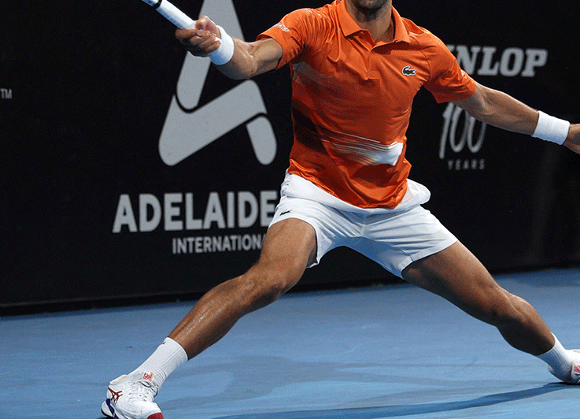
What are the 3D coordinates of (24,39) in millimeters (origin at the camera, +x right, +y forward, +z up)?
(-1617, 6961, 1037)

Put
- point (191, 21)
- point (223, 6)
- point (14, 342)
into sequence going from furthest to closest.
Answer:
point (223, 6)
point (14, 342)
point (191, 21)

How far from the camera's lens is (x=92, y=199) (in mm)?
7206

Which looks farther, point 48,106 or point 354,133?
point 48,106

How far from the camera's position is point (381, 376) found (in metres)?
5.10

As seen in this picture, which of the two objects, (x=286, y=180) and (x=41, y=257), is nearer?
(x=286, y=180)

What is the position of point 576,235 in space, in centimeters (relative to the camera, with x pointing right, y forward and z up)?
(241, 938, -22)

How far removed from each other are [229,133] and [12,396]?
3.29m

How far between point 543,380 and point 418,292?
10.8 ft

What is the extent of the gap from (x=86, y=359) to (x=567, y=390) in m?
2.36

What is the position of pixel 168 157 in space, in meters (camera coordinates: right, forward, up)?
(-0.80, 7.48, 0.34)

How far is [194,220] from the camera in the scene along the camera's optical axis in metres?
7.59

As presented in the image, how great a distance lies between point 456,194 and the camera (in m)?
8.66

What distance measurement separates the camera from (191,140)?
758 centimetres

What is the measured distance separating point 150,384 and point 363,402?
909 mm

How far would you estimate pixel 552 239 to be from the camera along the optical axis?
9.24 m

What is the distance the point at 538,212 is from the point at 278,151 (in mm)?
2466

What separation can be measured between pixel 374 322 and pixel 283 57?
3.03 m

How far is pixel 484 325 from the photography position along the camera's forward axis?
6.55 metres

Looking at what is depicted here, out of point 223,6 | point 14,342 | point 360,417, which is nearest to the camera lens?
point 360,417

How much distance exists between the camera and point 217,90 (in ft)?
25.2

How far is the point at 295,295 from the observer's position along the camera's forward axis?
8.05 metres

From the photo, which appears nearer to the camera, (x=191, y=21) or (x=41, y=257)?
(x=191, y=21)
